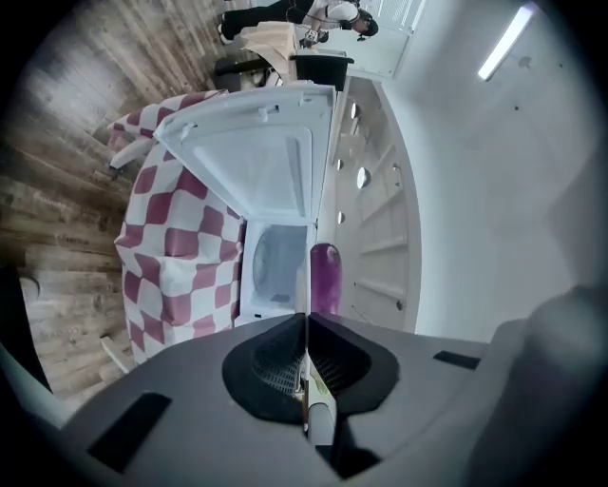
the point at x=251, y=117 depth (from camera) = 132 mm
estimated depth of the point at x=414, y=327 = 1160 mm
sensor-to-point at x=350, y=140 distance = 4842 mm
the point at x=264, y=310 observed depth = 424 mm
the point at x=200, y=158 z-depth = 189 mm
